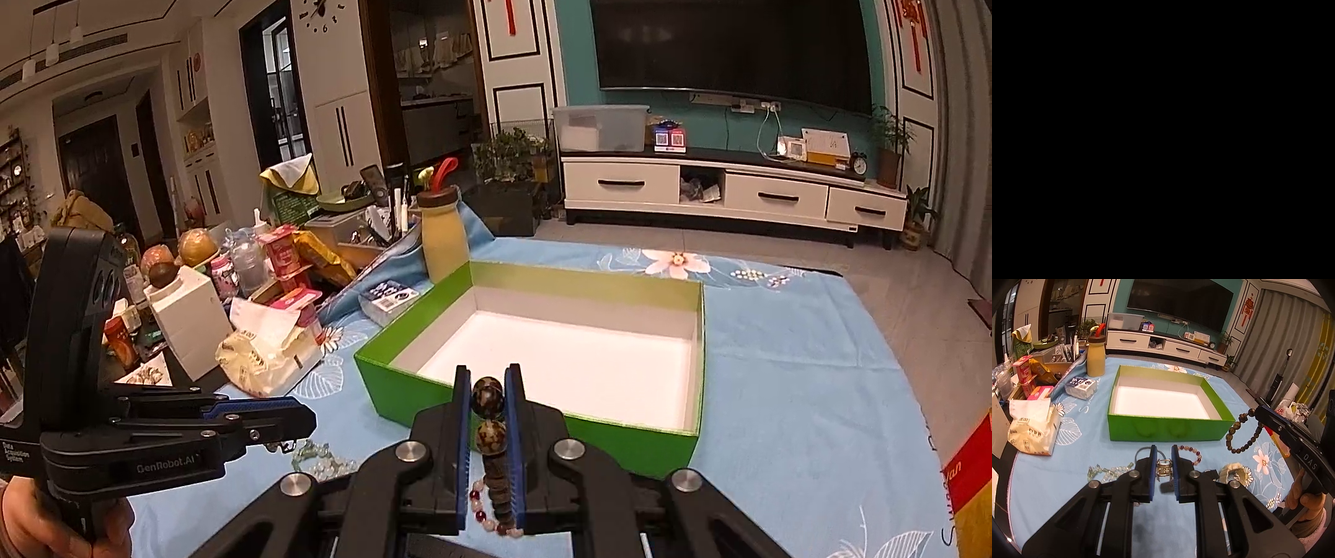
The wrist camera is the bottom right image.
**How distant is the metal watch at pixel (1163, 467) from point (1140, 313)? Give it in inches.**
86.5 in

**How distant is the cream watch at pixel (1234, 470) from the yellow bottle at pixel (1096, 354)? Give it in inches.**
19.7 in

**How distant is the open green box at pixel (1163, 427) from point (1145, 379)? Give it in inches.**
8.0 in

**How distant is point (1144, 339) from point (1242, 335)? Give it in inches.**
81.3 in

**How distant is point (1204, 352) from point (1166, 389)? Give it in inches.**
75.7 in

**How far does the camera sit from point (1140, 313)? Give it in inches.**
61.5 in

